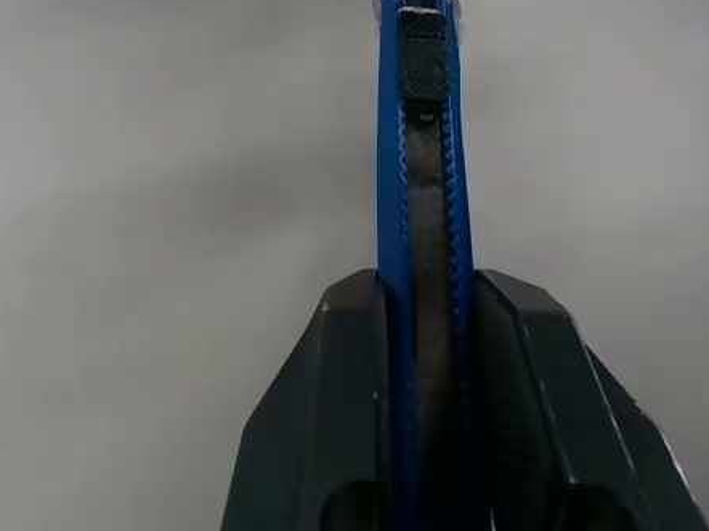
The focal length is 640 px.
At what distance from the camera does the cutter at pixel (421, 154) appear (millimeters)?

100mm.

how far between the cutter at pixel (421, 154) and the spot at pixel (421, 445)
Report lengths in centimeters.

4.5cm.

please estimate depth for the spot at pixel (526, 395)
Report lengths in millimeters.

66mm.

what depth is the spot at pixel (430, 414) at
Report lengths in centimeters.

8.2cm.

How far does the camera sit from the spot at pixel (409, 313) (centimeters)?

8.8cm.

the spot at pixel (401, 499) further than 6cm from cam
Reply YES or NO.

YES.

